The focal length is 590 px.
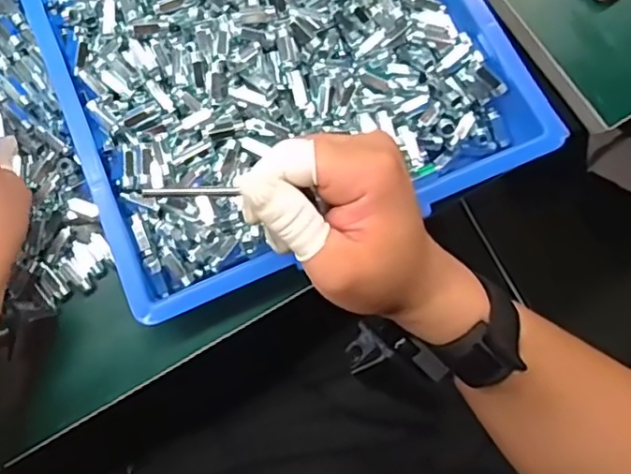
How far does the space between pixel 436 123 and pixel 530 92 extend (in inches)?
2.31

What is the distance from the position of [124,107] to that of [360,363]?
0.709ft

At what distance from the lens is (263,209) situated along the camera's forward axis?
11.23 inches

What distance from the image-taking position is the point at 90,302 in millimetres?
381

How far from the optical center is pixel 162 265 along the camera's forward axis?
37.2 cm

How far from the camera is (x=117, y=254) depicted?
34.3cm

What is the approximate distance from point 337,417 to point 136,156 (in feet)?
0.901

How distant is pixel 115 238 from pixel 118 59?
122mm

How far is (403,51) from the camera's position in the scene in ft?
1.357

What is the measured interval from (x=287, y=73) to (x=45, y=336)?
0.741 feet

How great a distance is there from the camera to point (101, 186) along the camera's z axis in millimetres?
346

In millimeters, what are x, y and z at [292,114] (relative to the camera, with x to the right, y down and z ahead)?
(-17, -83, 398)

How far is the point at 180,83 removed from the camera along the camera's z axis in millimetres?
368

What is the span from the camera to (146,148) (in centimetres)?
36.6

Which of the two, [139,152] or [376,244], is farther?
[139,152]

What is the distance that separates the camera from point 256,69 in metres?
0.383

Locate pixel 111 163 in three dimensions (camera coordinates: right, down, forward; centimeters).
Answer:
(-13.5, -4.8, 37.0)

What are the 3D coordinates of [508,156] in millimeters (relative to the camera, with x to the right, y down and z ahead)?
(121, -55, 412)
